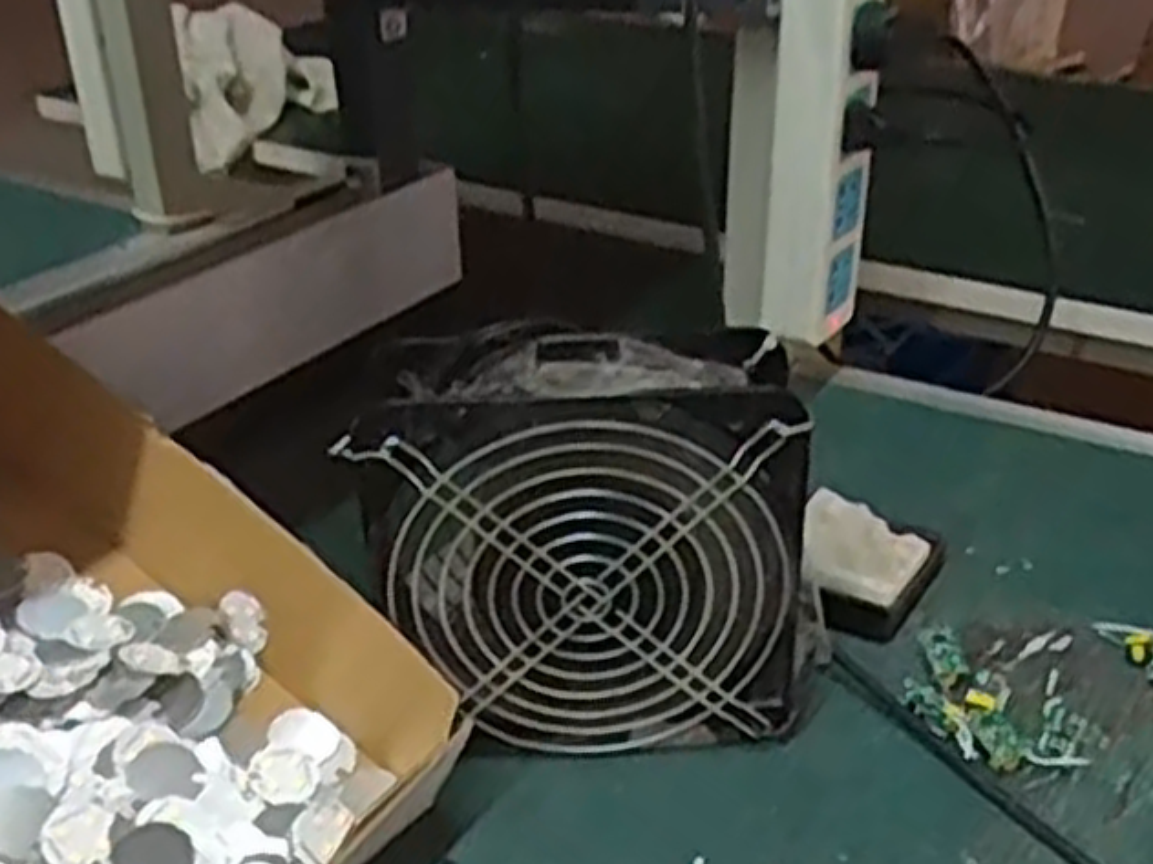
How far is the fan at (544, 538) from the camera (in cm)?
47.5
